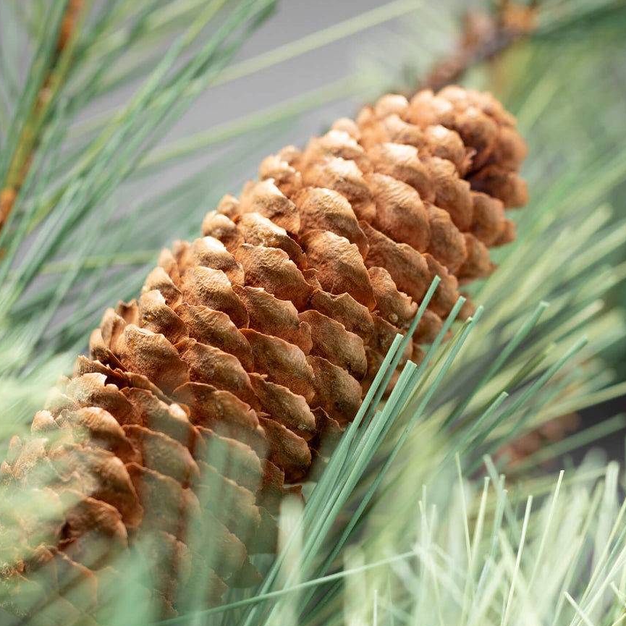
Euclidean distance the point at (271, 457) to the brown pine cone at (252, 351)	1.7 centimeters
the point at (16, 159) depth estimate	23.2 centimeters
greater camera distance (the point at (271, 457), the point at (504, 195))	the point at (504, 195)
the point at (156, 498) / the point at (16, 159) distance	9.4 centimeters
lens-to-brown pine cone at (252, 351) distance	18.3 centimeters
